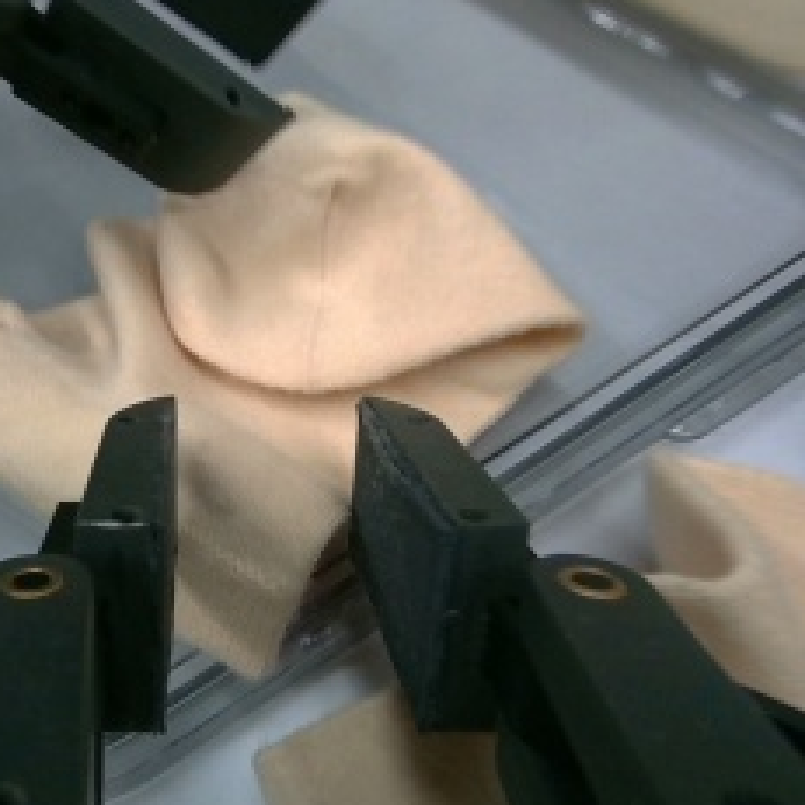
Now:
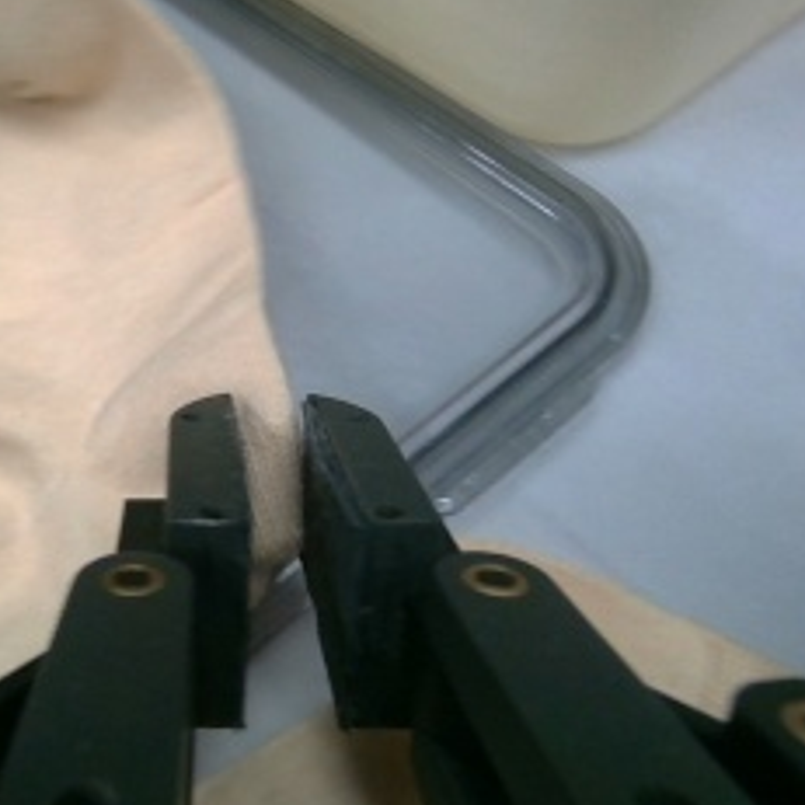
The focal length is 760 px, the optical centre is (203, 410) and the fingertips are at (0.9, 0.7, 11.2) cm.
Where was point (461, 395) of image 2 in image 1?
[689, 330]
